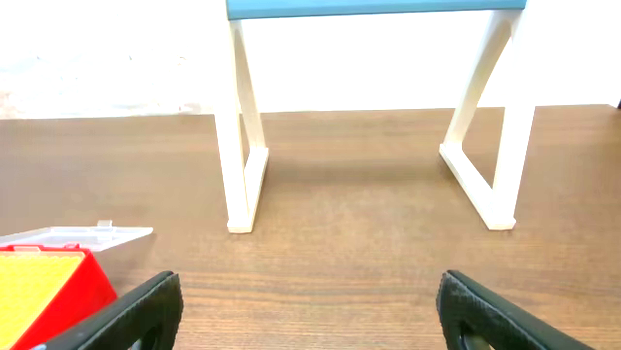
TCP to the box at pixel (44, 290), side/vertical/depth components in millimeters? left 198 / down 111 / forward 89
